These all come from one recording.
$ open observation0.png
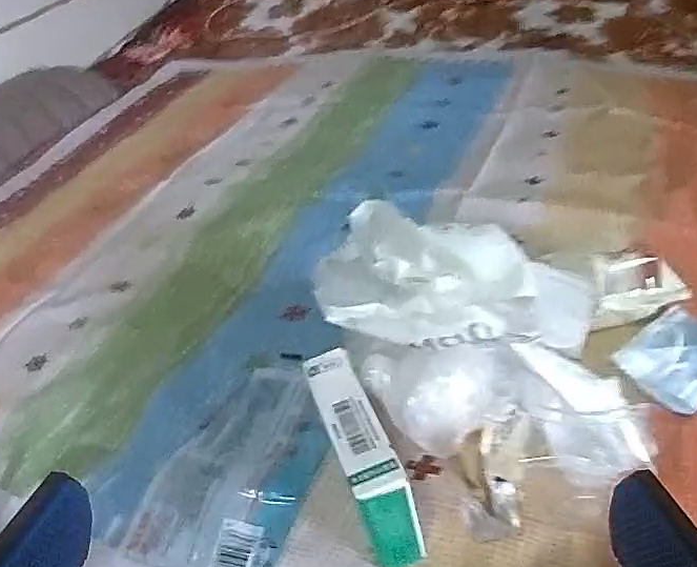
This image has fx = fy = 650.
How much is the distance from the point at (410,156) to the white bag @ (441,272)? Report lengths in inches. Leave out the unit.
15.1

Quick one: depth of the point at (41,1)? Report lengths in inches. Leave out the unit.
47.5

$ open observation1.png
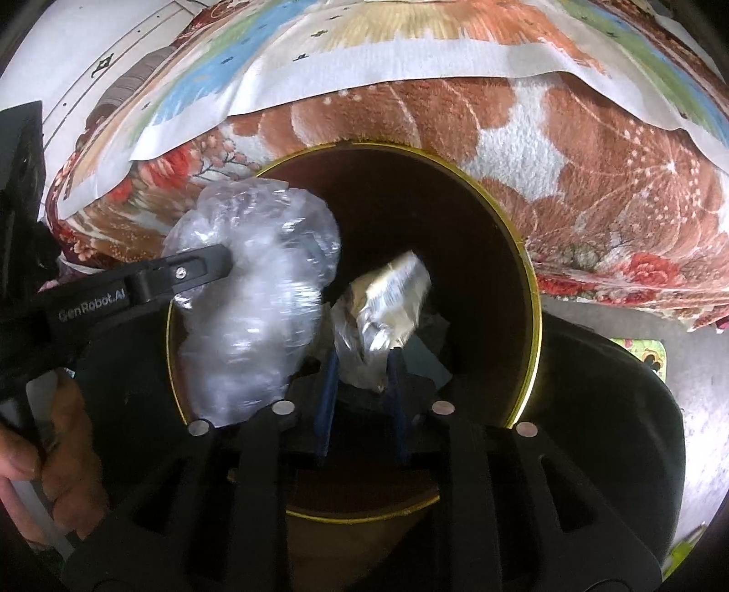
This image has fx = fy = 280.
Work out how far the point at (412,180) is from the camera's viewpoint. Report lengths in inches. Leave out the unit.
7.2

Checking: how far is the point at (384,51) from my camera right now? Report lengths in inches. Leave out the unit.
5.3

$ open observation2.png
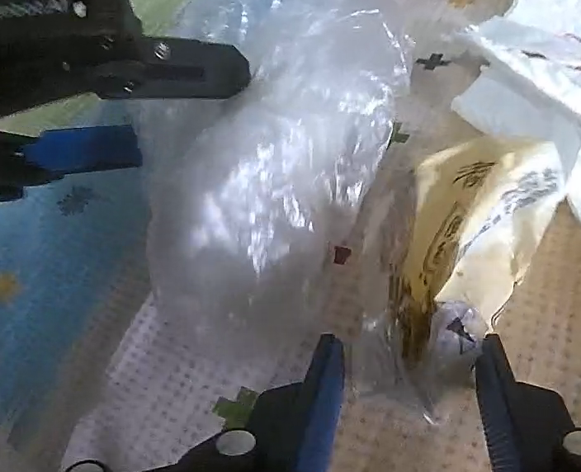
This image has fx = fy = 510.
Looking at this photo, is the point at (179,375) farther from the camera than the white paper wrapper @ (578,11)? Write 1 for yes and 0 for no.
0

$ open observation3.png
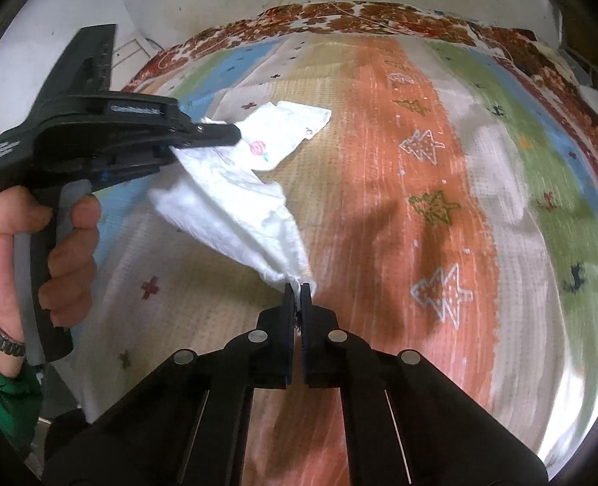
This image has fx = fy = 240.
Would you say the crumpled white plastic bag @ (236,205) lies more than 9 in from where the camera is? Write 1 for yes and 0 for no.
0

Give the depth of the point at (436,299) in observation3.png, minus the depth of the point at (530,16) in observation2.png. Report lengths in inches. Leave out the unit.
-3.8

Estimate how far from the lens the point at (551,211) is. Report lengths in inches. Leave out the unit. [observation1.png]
6.7

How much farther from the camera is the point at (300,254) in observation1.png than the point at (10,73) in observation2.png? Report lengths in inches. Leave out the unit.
1.1

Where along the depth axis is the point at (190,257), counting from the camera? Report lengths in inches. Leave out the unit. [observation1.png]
4.5

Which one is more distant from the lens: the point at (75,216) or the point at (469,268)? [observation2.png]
point at (75,216)

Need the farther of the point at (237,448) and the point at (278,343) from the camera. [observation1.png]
point at (278,343)

